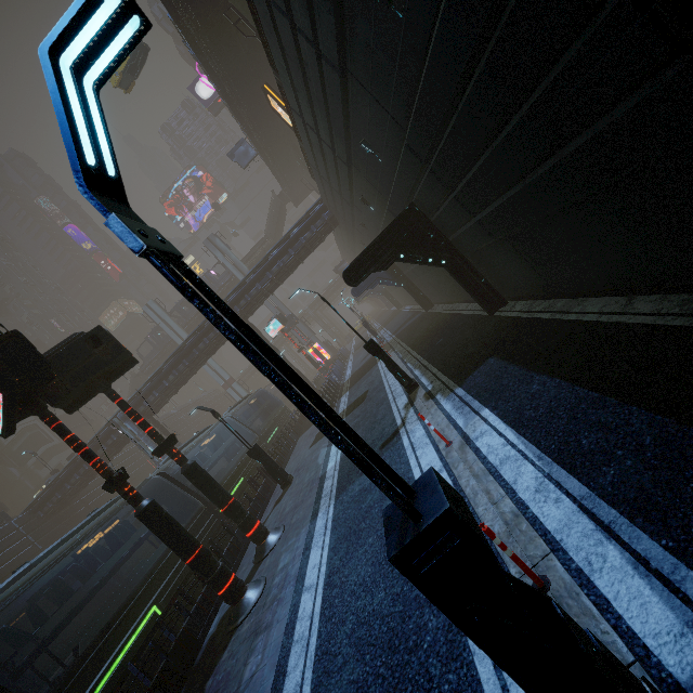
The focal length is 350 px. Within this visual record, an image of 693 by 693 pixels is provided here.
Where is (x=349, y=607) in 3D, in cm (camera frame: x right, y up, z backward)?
(5, -458, -606)

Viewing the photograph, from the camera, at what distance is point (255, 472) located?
803 inches

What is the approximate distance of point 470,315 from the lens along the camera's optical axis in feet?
49.0

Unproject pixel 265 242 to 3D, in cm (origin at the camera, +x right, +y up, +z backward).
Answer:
(-1240, 1607, -5328)

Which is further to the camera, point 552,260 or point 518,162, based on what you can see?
point 552,260

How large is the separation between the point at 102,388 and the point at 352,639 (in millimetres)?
10555

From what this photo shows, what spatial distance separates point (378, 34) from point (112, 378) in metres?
12.5

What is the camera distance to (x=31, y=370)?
8406 millimetres

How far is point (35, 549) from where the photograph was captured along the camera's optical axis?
3069cm

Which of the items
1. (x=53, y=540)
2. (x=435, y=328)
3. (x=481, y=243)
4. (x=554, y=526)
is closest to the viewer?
(x=554, y=526)

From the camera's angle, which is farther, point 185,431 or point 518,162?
point 185,431

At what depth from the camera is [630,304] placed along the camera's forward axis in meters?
6.62

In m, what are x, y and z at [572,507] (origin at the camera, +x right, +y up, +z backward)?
(2.79, -1.99, -4.29)

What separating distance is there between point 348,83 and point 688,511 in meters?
11.4

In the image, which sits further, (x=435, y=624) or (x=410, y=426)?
(x=410, y=426)

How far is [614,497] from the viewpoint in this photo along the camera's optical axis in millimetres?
3975

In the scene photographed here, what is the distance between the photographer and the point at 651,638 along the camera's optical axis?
2859 mm

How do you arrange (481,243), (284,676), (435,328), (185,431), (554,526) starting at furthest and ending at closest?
(185,431), (435,328), (481,243), (284,676), (554,526)

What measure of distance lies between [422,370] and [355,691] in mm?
10453

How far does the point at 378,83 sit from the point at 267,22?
15.3ft

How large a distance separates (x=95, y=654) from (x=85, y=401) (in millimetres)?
7045

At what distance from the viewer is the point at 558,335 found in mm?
7844

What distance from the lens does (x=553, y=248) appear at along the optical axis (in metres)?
7.98
